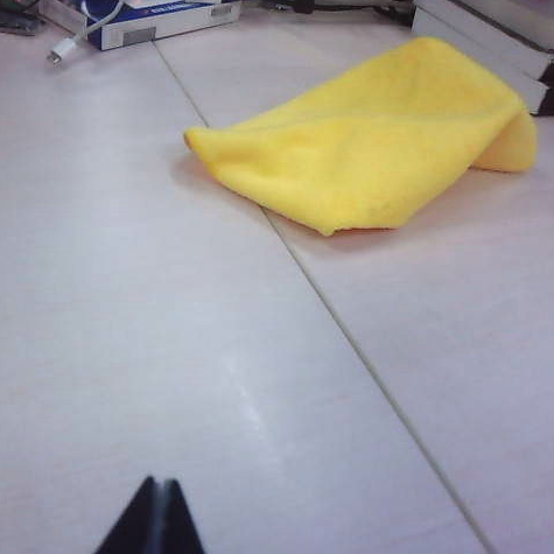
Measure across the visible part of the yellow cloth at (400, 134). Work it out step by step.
Physical size: about 19.2 cm
Opposite edges: (246, 196), (512, 90)
Apparent size = sqrt((512 - 246)^2 + (196 - 90)^2) = 286 px
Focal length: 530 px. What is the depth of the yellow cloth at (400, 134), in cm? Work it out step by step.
Depth = focal length * physical size / apparent size = 530 * 19.2 / 286 = 35.6 cm
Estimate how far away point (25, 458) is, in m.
0.199
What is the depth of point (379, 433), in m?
0.227
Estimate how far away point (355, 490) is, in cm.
20.7
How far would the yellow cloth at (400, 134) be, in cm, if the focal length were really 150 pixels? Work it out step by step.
Depth = focal length * physical size / apparent size = 150 * 19.2 / 286 = 10.1 cm
